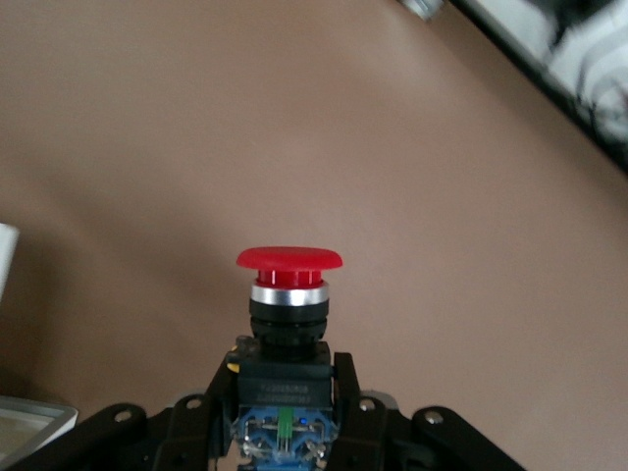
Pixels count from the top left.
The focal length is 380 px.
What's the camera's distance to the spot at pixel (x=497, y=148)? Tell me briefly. The spot at pixel (x=497, y=148) is at a depth of 434 millimeters.
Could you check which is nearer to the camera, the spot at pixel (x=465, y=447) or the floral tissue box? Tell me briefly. I don't see a floral tissue box.
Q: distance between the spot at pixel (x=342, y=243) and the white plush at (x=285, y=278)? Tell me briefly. There isn't a white plush in this view.
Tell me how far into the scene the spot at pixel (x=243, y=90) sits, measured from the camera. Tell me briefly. From where the picture was taken, the spot at pixel (x=243, y=90) is about 410 millimeters away.
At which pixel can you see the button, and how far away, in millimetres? (x=289, y=295), 135 millimeters
